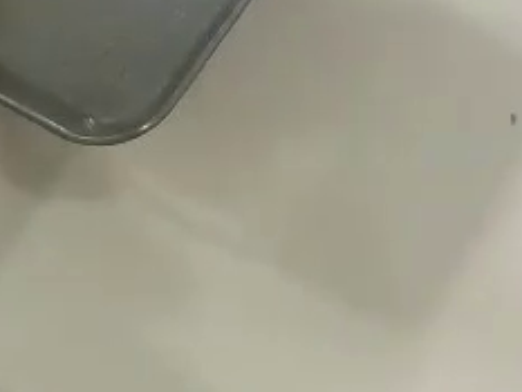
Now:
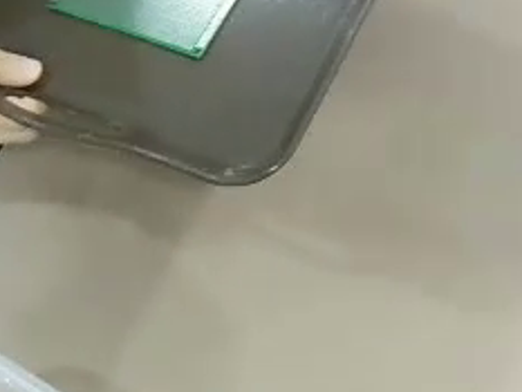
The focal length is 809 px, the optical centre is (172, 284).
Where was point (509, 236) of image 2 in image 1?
[428, 230]
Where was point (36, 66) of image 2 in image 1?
out of view
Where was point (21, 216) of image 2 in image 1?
out of view
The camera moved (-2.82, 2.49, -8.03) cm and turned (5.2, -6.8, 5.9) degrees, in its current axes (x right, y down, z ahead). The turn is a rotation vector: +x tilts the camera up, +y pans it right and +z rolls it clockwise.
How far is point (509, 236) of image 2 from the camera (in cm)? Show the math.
Match in image 1: (428, 230)
Lens distortion: too large to triangulate
Depth by eye ≈ 54.3 cm
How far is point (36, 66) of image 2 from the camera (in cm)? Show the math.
Match in image 1: out of view, so can't triangulate
Depth by eye ≈ 46.8 cm
